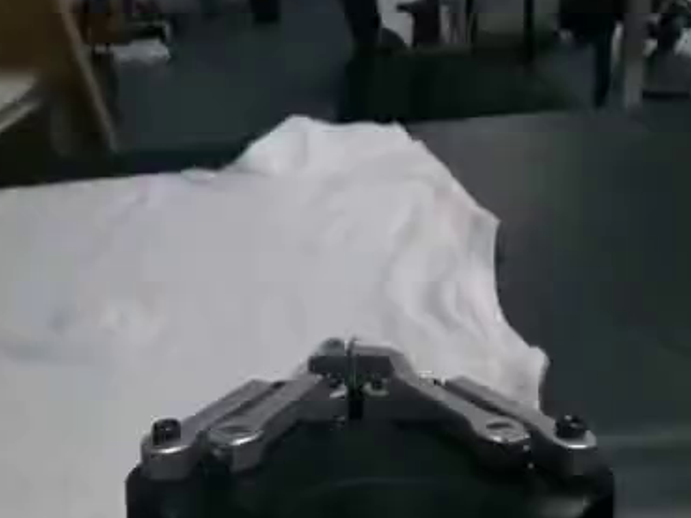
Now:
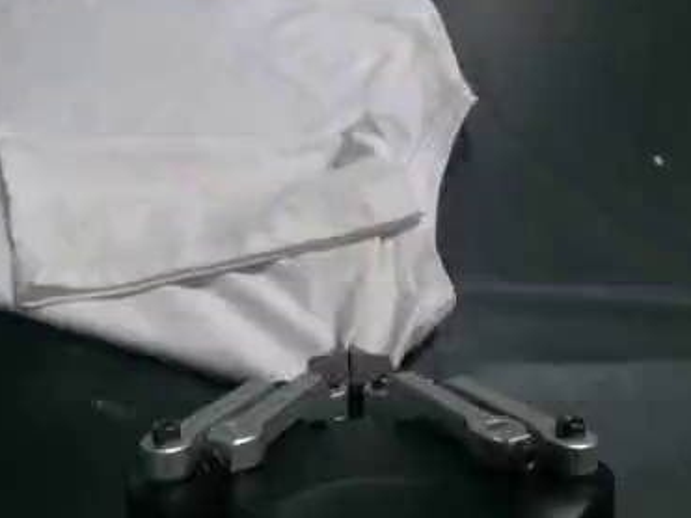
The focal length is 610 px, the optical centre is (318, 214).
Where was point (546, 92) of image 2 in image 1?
[589, 250]
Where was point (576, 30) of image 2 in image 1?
[600, 188]
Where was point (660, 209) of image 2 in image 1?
out of view
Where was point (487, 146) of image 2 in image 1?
[550, 310]
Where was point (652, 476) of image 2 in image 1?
out of view
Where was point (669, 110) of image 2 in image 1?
out of view
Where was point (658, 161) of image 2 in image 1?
out of view
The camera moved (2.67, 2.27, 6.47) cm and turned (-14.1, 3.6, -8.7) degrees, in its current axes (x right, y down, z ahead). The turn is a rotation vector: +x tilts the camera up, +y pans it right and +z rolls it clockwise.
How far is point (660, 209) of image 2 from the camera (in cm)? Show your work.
In image 1: out of view, so can't triangulate
Depth by eye ~ 31.4 cm
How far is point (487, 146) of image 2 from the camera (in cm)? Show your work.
In image 1: (550, 310)
Lens distortion: small
Corrected for the turn = (550, 310) rotated by (14.1, -3.6, 8.7) degrees = (499, 189)
Parallax in y = 189 - 146 = 43 px
Pixels from centre = 189 - 214 = -25 px
Depth = (focal length * move down - pixels from centre * move ahead) / parallax = (610 * 2.27 - (-25) * 6.47) / 43 = (1384.7 - (-161.75)) / 43 = 1546.45 / 43 = 36.0 cm
